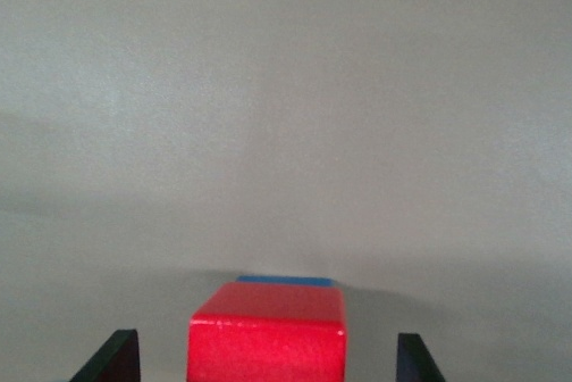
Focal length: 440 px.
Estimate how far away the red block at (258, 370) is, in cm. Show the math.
True size ≈ 5.5 cm
Endpoints: (187, 367), (342, 374)
Size in the image = √((342 - 187)² + (374 - 367)²) = 155 px
Depth = focal length × true size / size in the image = 440 × 5.5 / 155 = 15.6 cm
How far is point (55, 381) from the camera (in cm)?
23.9
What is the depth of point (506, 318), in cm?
22.6
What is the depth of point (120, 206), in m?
0.238
